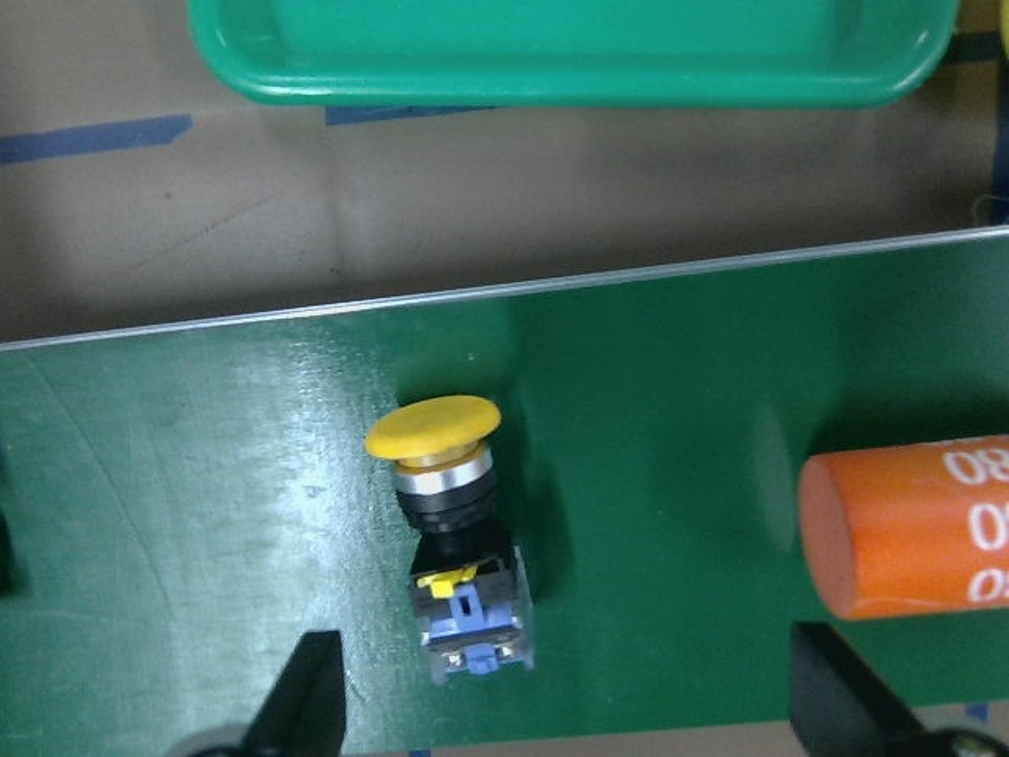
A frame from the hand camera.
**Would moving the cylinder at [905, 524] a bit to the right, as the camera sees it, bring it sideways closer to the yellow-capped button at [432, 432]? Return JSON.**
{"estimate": "no"}

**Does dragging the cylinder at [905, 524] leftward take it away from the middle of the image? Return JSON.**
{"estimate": "no"}

